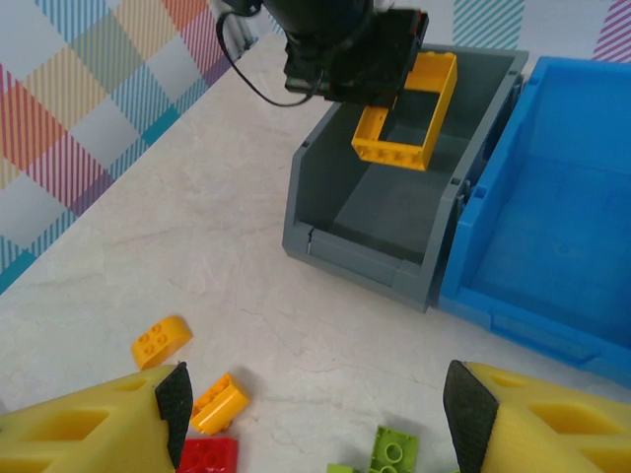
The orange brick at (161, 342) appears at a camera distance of 39.7 cm.
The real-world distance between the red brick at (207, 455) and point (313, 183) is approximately 26.2 cm.
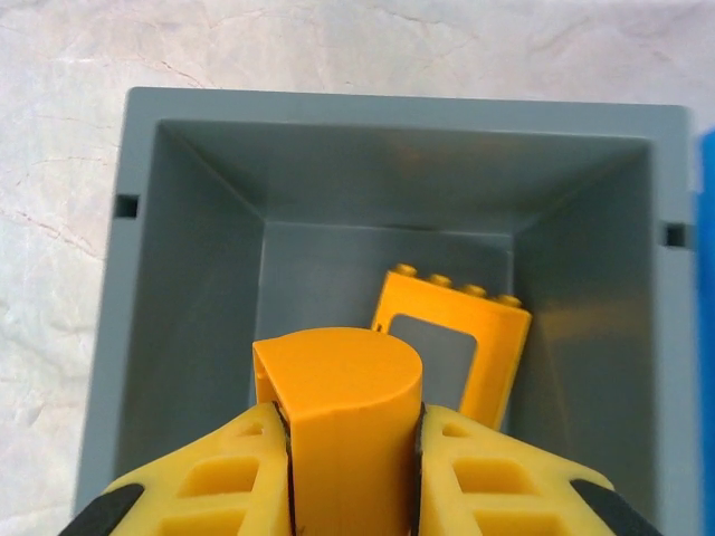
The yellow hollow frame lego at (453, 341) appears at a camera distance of 21.7 cm.
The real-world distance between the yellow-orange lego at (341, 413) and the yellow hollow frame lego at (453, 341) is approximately 15.8 cm.
